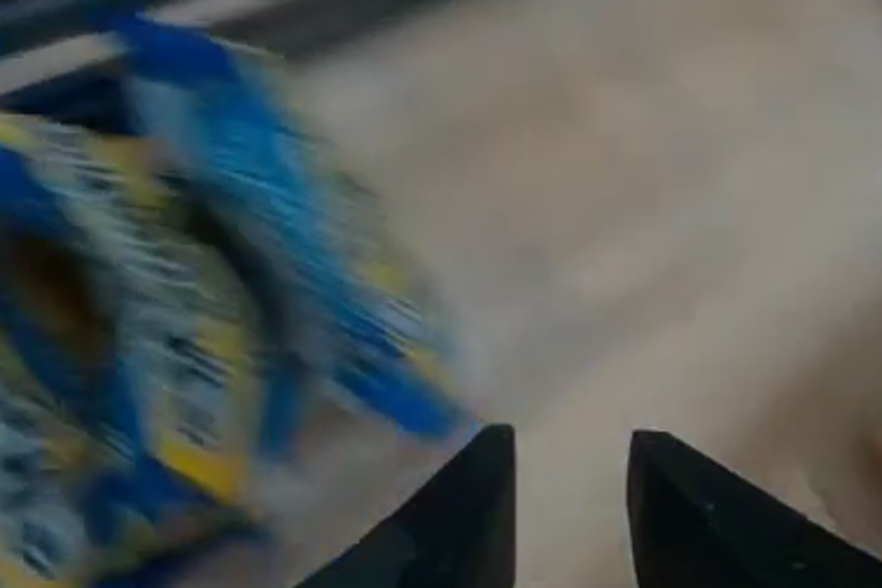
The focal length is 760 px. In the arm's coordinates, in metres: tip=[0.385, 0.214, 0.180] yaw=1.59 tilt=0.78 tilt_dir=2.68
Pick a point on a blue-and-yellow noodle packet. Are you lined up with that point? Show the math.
Blue-and-yellow noodle packet: pixel (215, 115)
Going straight down, the gripper lands at: (338, 539)
Gap right in the image ≈ -0.056 m
Gap up in the image ≈ 0.089 m
Image right, in the arm's axes = (cos(yaw), sin(yaw)) = (cos(1.59), sin(1.59)) = (-0.019, 1.000)
Image up, in the arm's axes = (-sin(yaw), cos(yaw)) = (-1.000, -0.019)
Move = gap right · image right + gap up · image up = -0.056 · (-0.019, 1.000) + 0.089 · (-1.000, -0.019) = (-0.088, -0.058) m
New position = tip + move = (0.385, 0.214) + (-0.088, -0.058) = (0.297, 0.156) m
Distance to move = √((-0.088)² + (-0.058)²) = 0.105 m
Lined up (within 0.02 m)? 0.105 ≥ 0.02, so no
